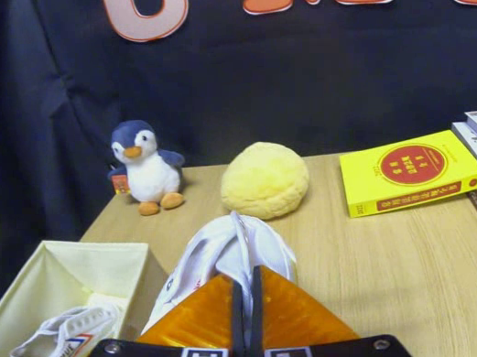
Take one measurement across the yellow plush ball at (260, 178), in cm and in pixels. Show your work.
True size ~ 15.0 cm
Edges: (225, 169), (307, 192)
Size in the image = sqrt((307 - 225)**2 + (192 - 169)**2) = 85 px
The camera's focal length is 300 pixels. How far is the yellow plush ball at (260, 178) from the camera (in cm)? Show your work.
Depth = focal length * true size / size in the image = 300 * 15.0 / 85 = 52.9 cm
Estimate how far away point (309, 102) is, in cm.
71.9
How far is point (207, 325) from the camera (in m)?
0.09
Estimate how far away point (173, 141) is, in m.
0.89
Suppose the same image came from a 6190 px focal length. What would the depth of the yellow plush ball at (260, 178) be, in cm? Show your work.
Depth = focal length * true size / size in the image = 6190 * 15.0 / 85 = 1092.4 cm
